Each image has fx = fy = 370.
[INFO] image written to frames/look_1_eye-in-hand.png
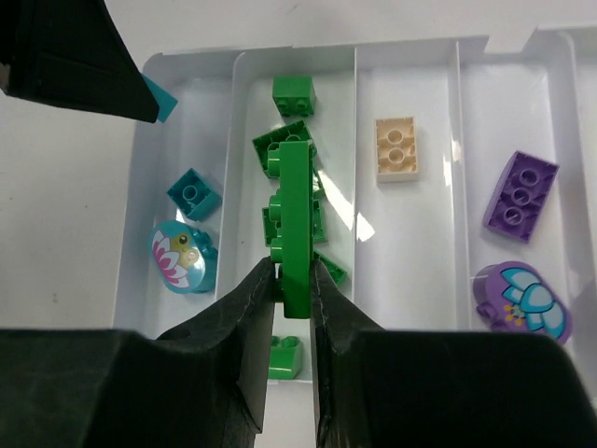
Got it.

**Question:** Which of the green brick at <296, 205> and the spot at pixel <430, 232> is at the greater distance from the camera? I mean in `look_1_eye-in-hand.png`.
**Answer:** Ranking the green brick at <296, 205> and the spot at pixel <430, 232> by depth, the farther comes out as the spot at pixel <430, 232>.

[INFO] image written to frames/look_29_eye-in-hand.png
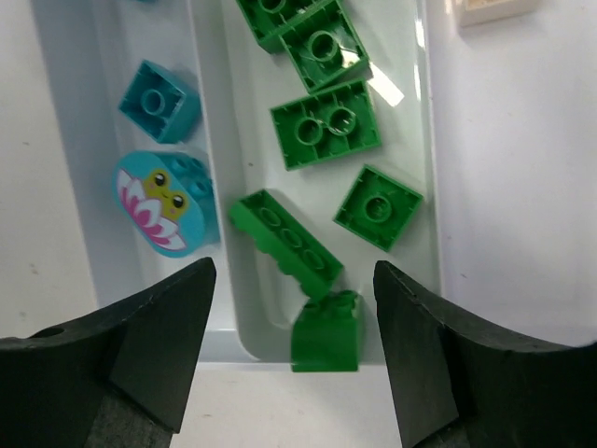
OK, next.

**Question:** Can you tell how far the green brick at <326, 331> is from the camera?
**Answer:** Measured from the camera, the green brick at <326, 331> is 0.174 m away.

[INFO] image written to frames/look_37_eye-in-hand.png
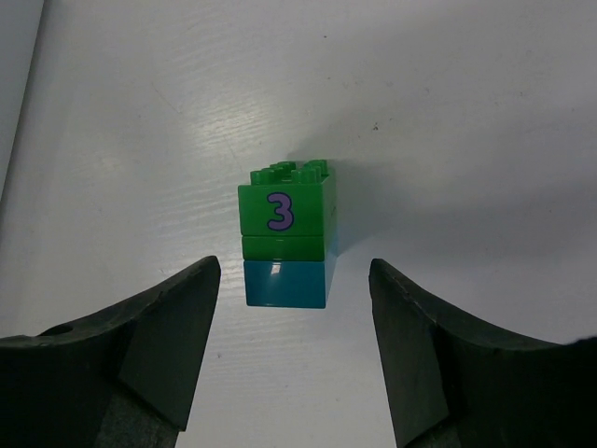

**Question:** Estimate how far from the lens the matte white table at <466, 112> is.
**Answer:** Measured from the camera, the matte white table at <466, 112> is 0.176 m away.

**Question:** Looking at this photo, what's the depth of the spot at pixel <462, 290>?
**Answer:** The image puts the spot at pixel <462, 290> at a depth of 0.195 m.

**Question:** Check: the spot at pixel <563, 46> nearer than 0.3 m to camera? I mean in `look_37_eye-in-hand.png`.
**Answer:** Yes

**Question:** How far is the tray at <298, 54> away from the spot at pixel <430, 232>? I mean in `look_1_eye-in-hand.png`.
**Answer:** The actual distance between the tray at <298, 54> and the spot at pixel <430, 232> is close to 0.186 m.

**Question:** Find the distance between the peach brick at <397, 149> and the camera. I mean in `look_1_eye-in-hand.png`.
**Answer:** The distance between the camera and the peach brick at <397, 149> comes out to 0.288 m.

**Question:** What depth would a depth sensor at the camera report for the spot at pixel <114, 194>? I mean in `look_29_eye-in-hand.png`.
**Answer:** Relative to the camera, the spot at pixel <114, 194> sits at a depth of 0.199 m.

